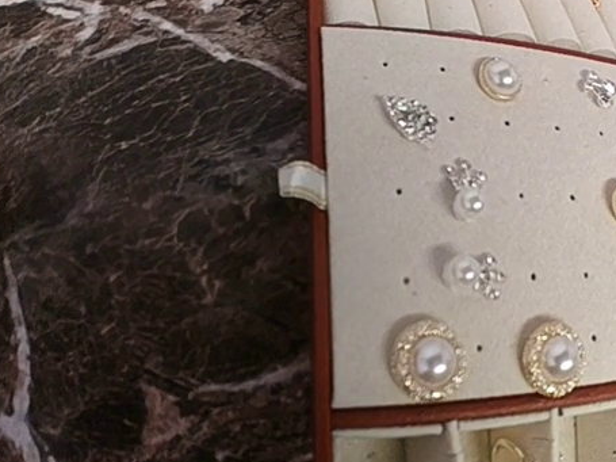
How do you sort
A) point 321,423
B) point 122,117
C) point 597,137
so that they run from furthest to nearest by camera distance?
point 122,117, point 597,137, point 321,423

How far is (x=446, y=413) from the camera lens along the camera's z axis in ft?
0.271

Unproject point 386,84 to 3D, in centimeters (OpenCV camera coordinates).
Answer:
(1.8, -3.4, 10.3)

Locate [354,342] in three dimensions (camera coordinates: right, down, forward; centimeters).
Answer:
(0.9, 2.1, 8.6)

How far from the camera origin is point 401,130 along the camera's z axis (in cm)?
10.0

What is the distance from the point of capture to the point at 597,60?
0.111 m

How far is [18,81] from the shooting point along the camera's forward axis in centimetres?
12.5

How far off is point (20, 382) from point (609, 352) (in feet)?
0.468

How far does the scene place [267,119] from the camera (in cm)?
12.7

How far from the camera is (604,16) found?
12.1 cm

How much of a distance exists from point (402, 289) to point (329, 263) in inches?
0.60

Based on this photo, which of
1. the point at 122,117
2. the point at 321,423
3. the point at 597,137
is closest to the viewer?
the point at 321,423

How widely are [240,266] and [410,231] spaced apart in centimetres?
4.4

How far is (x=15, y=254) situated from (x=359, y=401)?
3.80 inches

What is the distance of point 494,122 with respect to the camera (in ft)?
0.333

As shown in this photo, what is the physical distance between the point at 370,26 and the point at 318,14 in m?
0.014

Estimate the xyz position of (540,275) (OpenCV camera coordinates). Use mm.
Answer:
(50, 9, 91)

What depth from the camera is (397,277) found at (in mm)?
90

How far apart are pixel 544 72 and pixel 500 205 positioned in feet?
0.143

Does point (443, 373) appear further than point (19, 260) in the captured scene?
No

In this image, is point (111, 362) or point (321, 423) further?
point (111, 362)

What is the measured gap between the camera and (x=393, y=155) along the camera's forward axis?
0.098 meters

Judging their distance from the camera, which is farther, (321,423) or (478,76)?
(478,76)
